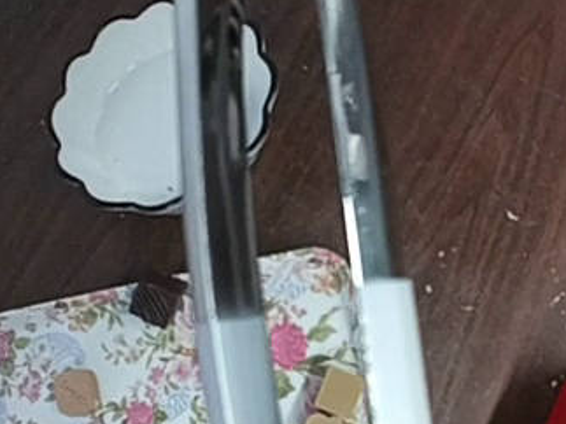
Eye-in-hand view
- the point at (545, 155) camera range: 337 mm
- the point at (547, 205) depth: 327 mm
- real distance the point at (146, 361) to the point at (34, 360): 77 mm
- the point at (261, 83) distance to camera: 329 mm
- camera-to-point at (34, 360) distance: 340 mm
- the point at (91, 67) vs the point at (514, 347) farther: the point at (91, 67)
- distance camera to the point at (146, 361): 329 mm
